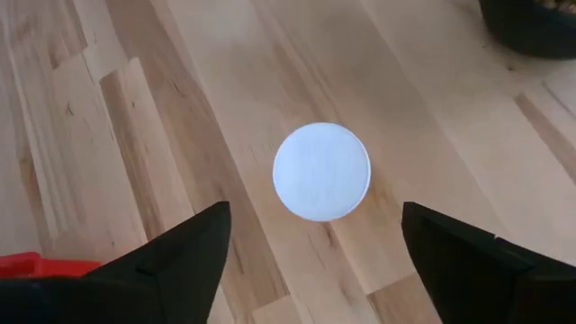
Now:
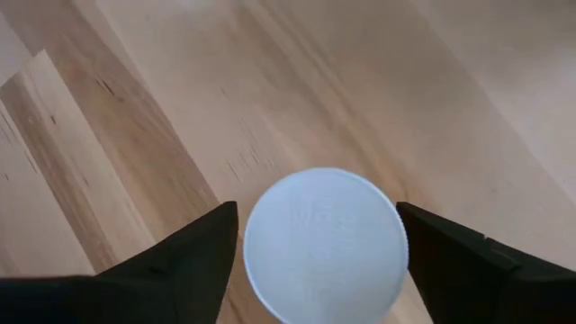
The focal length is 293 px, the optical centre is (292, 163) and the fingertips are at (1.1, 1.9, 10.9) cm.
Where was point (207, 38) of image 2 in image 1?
[248, 56]
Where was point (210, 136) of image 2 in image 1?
[241, 126]
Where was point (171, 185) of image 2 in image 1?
[207, 159]
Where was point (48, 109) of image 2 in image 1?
[131, 97]
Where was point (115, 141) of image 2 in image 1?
[174, 124]
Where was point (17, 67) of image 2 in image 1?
[116, 65]
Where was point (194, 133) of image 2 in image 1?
[230, 123]
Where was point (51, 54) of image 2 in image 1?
[141, 60]
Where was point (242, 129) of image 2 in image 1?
[264, 124]
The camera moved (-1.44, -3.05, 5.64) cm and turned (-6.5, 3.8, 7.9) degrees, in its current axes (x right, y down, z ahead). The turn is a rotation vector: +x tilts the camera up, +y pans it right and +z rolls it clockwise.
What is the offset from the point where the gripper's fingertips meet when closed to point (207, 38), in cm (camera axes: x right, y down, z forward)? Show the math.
Match in image 1: (248, 56)
Lens distortion: small, but the parallax is too slight for a reliable depth
Estimated depth ~ 15.6 cm
Right of the camera = (x - centre x) * depth / focal length = (207 - 292) * 15.6 / 293 = -4.5 cm
Down from the camera = (y - centre y) * depth / focal length = (38 - 163) * 15.6 / 293 = -6.7 cm
Offset = (right, down, depth) - fingertips = (-4.5, -6.7, 15.6) - (1.1, 1.9, 10.9) = (-5.6, -8.6, 4.7) cm
Would closing now pinch that exact spot? no
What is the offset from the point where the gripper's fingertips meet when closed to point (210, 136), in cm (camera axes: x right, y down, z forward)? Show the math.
Match in image 1: (241, 126)
Lens distortion: small
With the camera's turn undone = (241, 126) rotated by (6.5, -3.8, -7.9) degrees = (212, 100)
Parallax in y = 100 - 136 = -36 px
Pixels from centre = 100 - 163 = -63 px
Depth = (focal length * move down - pixels from centre * move ahead) / parallax = (293 * (-3.05) - (-63) * 5.64) / (-36) = (-893.65 - (-355.32)) / (-36) = -538.33 / (-36) = 15.0 cm
Right of the camera = (x - centre x) * depth / focal length = (210 - 292) * 15.0 / 293 = -4.2 cm
Down from the camera = (y - centre y) * depth / focal length = (136 - 163) * 15.0 / 293 = -1.4 cm
Offset = (right, down, depth) - fingertips = (-4.2, -1.4, 15.0) - (1.1, 1.9, 10.9) = (-5.3, -3.3, 4.1) cm
Would closing now pinch that exact spot? no
